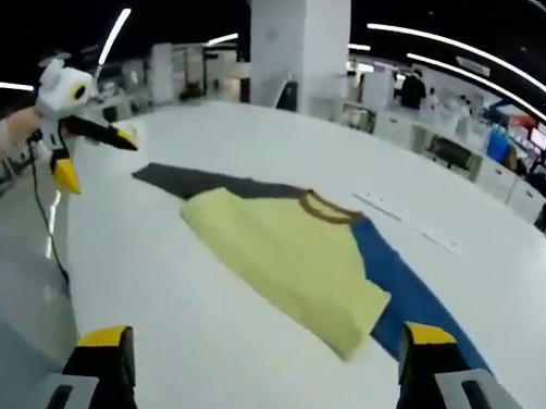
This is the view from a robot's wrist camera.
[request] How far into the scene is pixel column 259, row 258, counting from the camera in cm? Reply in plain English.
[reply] The picture puts pixel column 259, row 258 at a depth of 33 centimetres.
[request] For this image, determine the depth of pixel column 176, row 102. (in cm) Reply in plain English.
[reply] The distance from the camera to pixel column 176, row 102 is 523 centimetres.
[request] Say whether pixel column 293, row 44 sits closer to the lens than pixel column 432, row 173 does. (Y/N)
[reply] N
